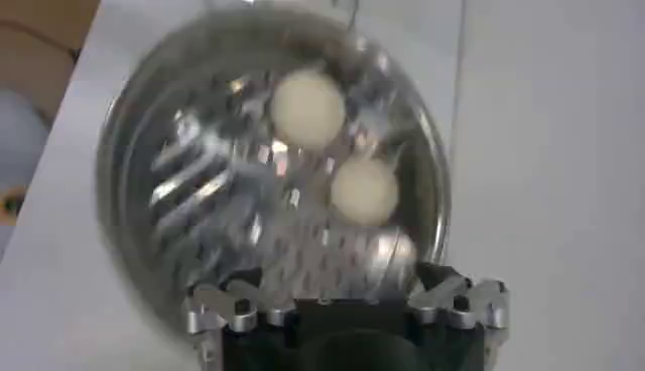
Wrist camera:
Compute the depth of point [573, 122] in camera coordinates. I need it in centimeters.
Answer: approximately 43.8 centimeters
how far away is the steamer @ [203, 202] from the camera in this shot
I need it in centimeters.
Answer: approximately 29.6 centimeters
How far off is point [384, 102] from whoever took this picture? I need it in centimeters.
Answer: approximately 34.5 centimeters
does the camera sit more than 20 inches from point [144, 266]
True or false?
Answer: false
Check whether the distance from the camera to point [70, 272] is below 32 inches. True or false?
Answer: true
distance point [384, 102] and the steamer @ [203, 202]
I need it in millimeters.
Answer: approximately 207 millimeters
